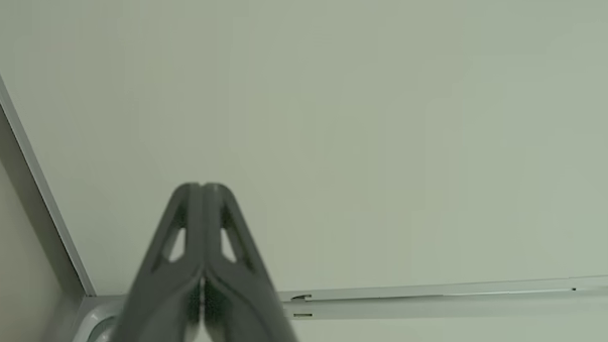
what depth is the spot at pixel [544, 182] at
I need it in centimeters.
It's 82 centimetres away.

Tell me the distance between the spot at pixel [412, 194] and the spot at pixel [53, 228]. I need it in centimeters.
Roughly 67 centimetres in a straight line.

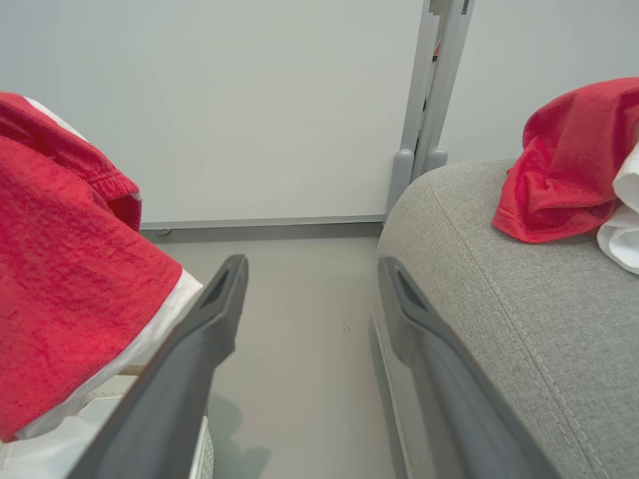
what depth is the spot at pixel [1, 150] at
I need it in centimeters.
It's 15 centimetres away.

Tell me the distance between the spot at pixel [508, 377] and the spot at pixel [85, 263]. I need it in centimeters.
Roughly 27 centimetres in a straight line.

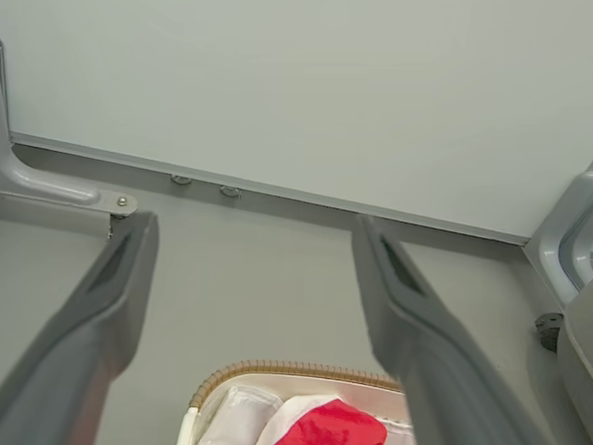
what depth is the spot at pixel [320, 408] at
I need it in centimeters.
It's 49 centimetres away.

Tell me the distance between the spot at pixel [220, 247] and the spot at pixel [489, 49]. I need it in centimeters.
Roughly 50 centimetres in a straight line.

